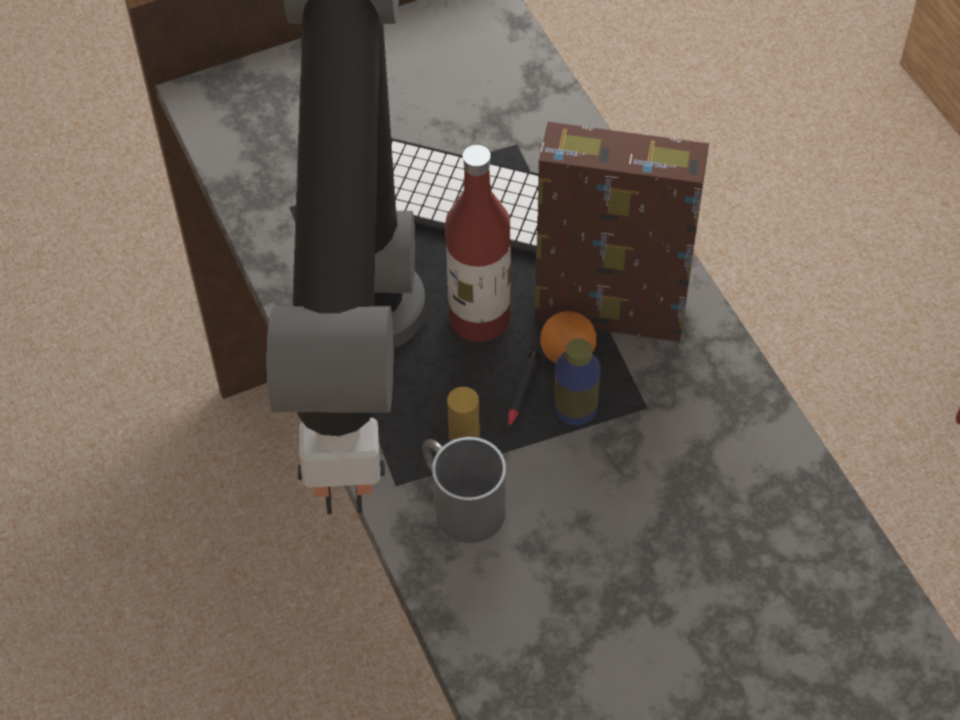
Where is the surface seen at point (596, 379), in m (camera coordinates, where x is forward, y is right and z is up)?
(2.001, 0.135, -0.023)

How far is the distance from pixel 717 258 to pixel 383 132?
142.4cm

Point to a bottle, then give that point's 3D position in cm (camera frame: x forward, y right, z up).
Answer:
[478,254], at (199.2, -0.2, 12.2)

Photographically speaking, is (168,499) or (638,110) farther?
(638,110)

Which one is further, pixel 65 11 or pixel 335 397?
pixel 65 11

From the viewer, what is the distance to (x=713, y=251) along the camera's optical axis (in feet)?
10.510

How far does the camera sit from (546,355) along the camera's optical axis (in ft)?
6.862

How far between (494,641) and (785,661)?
1.046 feet

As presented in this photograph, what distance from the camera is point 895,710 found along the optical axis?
1.850m

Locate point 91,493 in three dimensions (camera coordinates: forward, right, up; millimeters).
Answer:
(2919, -658, -226)

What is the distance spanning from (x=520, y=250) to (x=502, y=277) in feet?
0.529

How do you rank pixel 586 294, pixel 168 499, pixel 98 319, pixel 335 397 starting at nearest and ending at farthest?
pixel 335 397
pixel 586 294
pixel 168 499
pixel 98 319

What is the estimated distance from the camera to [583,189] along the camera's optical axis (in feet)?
6.335

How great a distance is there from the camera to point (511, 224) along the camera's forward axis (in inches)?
87.34

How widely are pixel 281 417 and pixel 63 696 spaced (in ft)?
1.984

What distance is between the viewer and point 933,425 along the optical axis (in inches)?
117.26

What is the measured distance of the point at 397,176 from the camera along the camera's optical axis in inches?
89.42

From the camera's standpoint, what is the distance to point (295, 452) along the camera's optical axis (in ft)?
9.717
